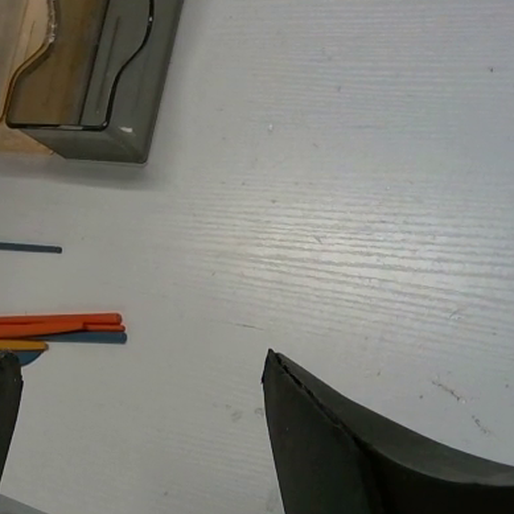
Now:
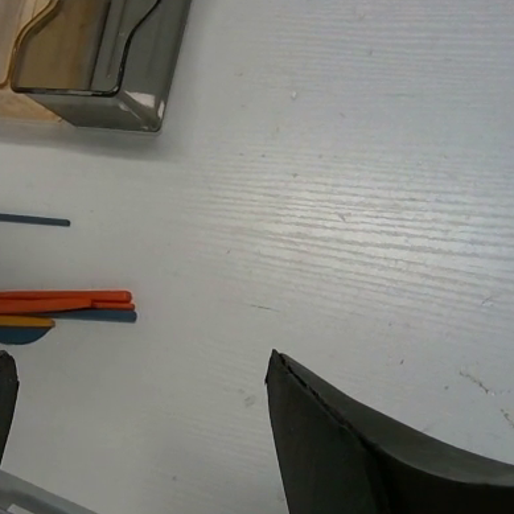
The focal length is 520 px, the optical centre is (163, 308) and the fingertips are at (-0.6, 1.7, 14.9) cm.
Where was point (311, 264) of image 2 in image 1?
[291, 283]
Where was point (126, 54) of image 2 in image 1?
[113, 92]
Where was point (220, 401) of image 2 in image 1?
[208, 416]
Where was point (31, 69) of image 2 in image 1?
[24, 106]
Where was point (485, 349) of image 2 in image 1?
[455, 359]
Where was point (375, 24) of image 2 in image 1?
[343, 63]
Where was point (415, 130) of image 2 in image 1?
[382, 158]
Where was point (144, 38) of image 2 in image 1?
[130, 78]
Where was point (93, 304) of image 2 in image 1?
[84, 327]
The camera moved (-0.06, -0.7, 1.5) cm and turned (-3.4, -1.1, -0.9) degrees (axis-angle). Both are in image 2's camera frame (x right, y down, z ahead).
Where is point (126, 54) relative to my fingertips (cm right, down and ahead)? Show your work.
In image 1: (113, 92)
Lens distortion: small
Without the rotation = (113, 92) rotated by (3.4, 1.1, 0.9) degrees = (126, 55)
Disparity in y = 55 − 54 = 1 px, too small to triangulate
Depth by eye ≈ 28.6 cm
Right of the camera = (x − centre x) × depth / focal length = (126 − 163) × 28.6 / 520 = -2.0 cm
Down from the camera = (y − centre y) × depth / focal length = (54 − 308) × 28.6 / 520 = -14.0 cm
Offset = (right, down, depth) − fingertips = (-2.0, -14.0, 28.6) − (-0.6, 1.7, 14.9) = (-1.4, -15.7, 13.7) cm
Between the fingers? no
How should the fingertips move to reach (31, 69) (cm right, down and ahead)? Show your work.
In image 1: (24, 106)
Lens distortion: small
Without the rotation = (24, 106) rotated by (3.4, 1.1, 0.9) degrees = (35, 69)
Disparity in x = 35 − 31 = 4 px, too small to triangulate
Depth by eye ≈ 32.7 cm
Right of the camera ≈ -8.4 cm
Down from the camera ≈ -15.2 cm
Offset = (right, down, depth) − fingertips = (-8.4, -15.2, 32.7) − (-0.6, 1.7, 14.9) = (-7.8, -16.9, 17.8) cm
Between the fingers? no
